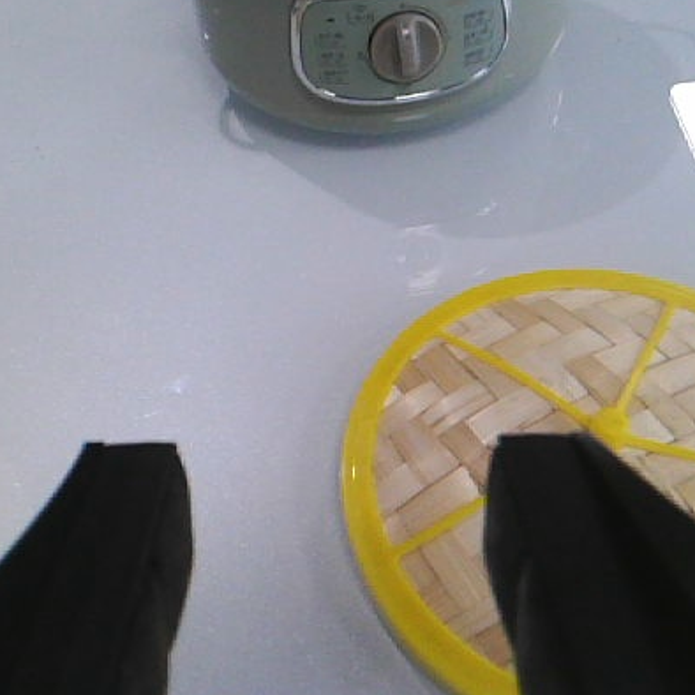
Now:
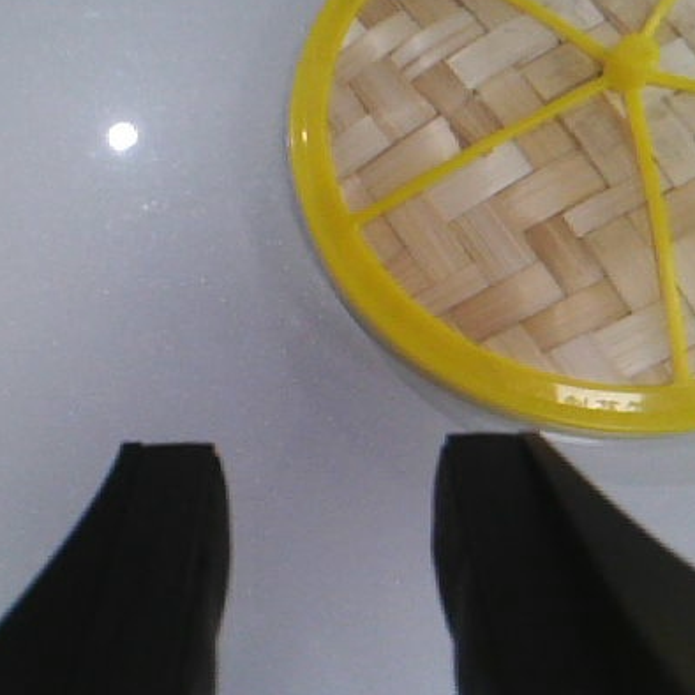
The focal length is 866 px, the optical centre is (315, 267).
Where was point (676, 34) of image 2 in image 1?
[644, 406]
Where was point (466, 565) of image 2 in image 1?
on the gripper
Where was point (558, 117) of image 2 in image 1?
hidden
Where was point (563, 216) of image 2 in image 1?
hidden
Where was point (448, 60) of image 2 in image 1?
[467, 421]
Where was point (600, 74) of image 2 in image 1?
hidden
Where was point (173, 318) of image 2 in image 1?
[240, 637]
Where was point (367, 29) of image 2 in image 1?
[403, 393]
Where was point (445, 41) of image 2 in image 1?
[464, 405]
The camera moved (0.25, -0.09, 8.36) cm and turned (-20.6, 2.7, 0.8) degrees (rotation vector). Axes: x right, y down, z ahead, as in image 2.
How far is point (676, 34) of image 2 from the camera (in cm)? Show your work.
Match in image 1: (644, 406)
Lens distortion: small
Corrected for the turn = (644, 406) rotated by (20.6, -2.7, -0.8) degrees = (600, 87)
Shift in x = 600 - 676 = -76 px
Pixels from centre = 600 - 315 = 285 px
Depth = (focal length * move right - pixels from centre * move ahead) / shift = (866 * 0.25 - 285 * 8.36) / (-76) = (216.5 - 2382.6) / (-76) = -2166.1 / (-76) = 28.5 cm
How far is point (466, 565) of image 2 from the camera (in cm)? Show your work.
Match in image 1: it moves with the camera, so can't triangulate
Depth ≈ 9.1 cm
